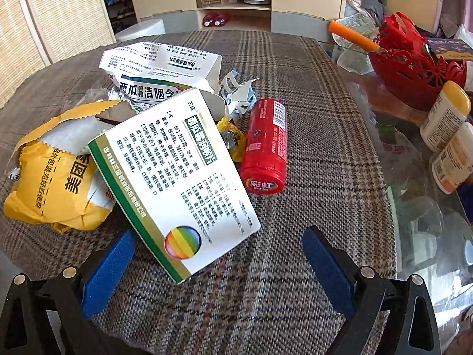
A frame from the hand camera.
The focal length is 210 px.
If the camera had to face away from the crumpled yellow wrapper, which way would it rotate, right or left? Right
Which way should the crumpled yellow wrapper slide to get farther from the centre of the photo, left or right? Left
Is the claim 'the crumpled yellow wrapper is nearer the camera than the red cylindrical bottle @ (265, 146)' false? No
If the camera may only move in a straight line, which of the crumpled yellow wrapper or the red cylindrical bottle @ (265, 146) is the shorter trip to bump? The crumpled yellow wrapper
